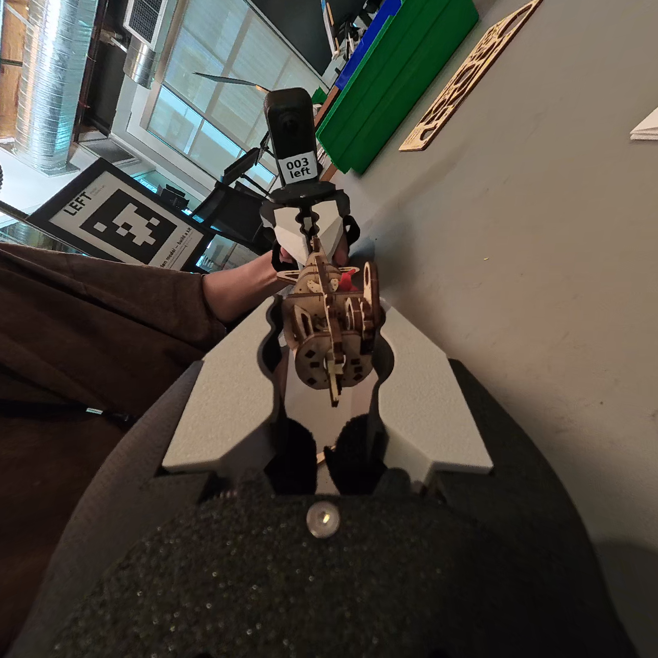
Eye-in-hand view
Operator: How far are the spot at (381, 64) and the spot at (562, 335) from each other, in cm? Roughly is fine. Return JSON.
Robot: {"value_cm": 52}
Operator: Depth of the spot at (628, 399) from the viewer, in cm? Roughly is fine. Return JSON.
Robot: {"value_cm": 9}
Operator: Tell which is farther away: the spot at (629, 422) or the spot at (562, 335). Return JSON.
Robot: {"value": "spot at (562, 335)"}
